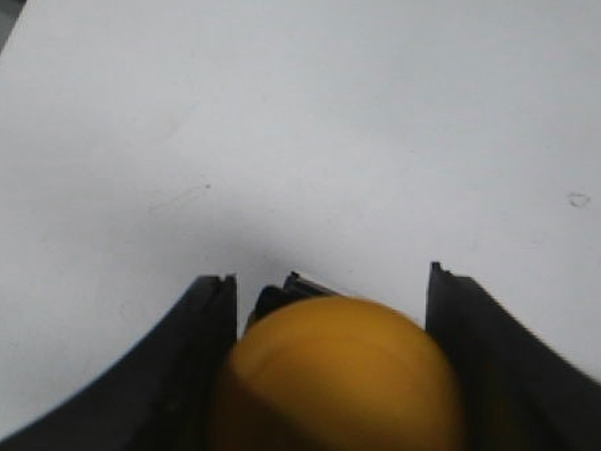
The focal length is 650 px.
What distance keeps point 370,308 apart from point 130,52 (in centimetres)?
18.5

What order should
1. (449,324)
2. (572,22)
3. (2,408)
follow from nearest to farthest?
1. (449,324)
2. (2,408)
3. (572,22)

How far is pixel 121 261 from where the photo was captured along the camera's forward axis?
0.829 ft

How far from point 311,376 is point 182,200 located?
0.166 meters

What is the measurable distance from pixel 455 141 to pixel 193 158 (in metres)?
0.106

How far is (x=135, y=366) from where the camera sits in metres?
0.090

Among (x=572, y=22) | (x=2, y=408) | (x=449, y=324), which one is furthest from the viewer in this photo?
(x=572, y=22)

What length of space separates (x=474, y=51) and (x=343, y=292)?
0.372ft

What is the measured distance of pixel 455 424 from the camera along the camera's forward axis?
101 millimetres

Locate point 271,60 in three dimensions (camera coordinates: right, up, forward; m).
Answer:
(-0.012, 0.066, 0.260)

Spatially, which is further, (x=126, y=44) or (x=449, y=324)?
(x=126, y=44)

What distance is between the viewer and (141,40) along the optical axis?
10.07 inches

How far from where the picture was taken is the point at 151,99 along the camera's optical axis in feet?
0.838

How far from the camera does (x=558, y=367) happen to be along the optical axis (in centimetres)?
8.9

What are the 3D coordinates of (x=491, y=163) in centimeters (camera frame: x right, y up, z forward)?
(7.9, 2.5, 26.6)

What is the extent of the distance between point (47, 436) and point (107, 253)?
0.604ft

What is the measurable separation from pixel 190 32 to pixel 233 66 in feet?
0.070

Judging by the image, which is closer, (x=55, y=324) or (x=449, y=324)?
(x=449, y=324)

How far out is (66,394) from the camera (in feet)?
0.821

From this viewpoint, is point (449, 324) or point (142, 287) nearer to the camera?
point (449, 324)

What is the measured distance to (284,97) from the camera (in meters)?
0.260

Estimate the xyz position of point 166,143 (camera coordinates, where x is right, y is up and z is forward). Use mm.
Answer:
(-52, 32, 255)

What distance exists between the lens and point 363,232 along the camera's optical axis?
0.856 feet
